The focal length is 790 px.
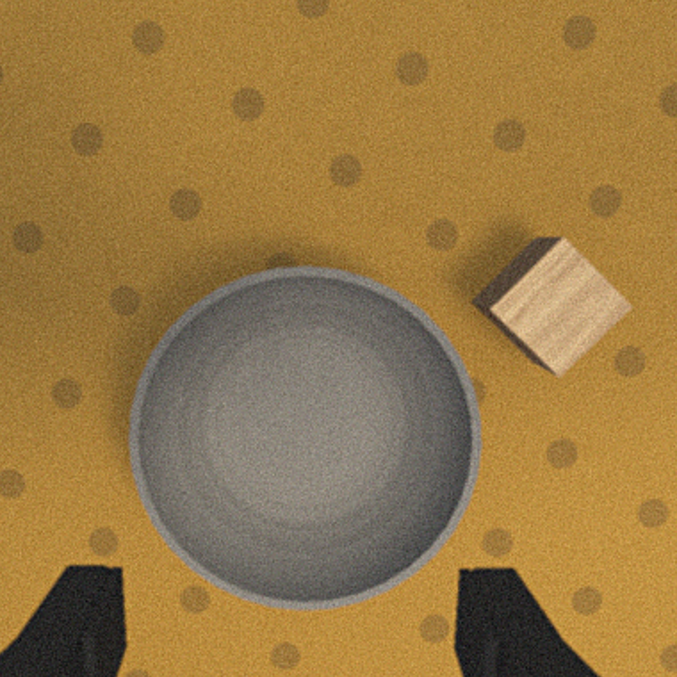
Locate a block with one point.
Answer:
[551,303]

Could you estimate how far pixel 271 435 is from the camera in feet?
0.936

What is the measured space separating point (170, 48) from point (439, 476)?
0.174 meters

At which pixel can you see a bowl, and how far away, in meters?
(305,439), 0.286 meters

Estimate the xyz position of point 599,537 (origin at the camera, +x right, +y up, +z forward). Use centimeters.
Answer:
(9.6, -7.4, 29.8)

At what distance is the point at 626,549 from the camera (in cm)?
29.9

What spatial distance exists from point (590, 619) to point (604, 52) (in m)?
0.205

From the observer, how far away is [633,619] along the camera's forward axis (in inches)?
11.91

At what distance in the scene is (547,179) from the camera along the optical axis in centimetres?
28.2

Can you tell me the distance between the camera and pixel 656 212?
0.284 m

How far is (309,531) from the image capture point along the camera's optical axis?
28.4cm

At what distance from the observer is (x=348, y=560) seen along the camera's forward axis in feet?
0.905

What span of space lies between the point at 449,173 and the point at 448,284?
3.9 cm

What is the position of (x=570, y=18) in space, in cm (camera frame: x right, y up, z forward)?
(7.9, 10.9, 27.5)

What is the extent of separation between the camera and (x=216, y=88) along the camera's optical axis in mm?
274
